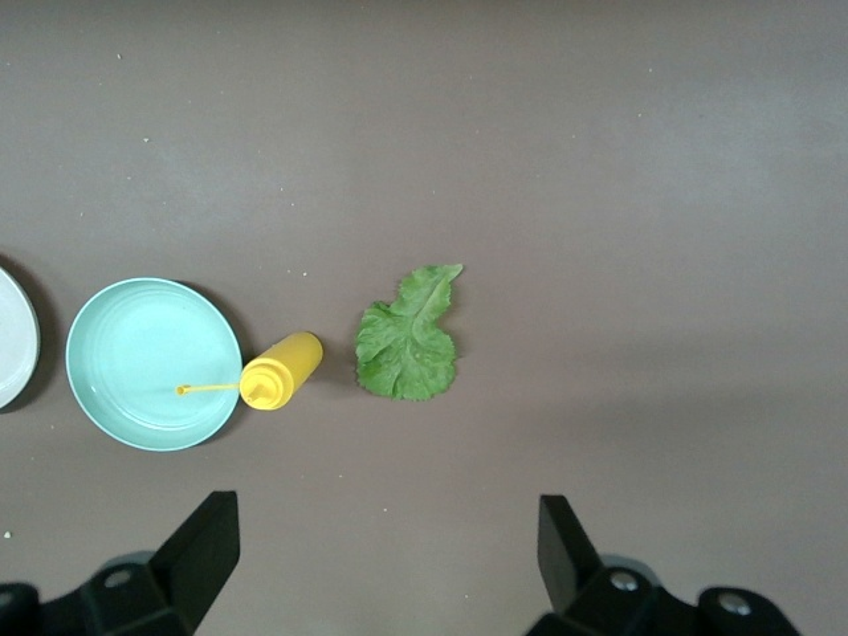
Pick the item nearer the photo's left edge: the leaf at (404,354) or the yellow squeeze bottle at (272,376)?
1. the yellow squeeze bottle
2. the leaf
=> 1
Between the claim that the yellow squeeze bottle at (272,376) is further left than the leaf at (404,354) and the claim that the leaf at (404,354) is further left than the yellow squeeze bottle at (272,376), which is correct, the first claim or the second claim?
1. the first claim
2. the second claim
=> 1
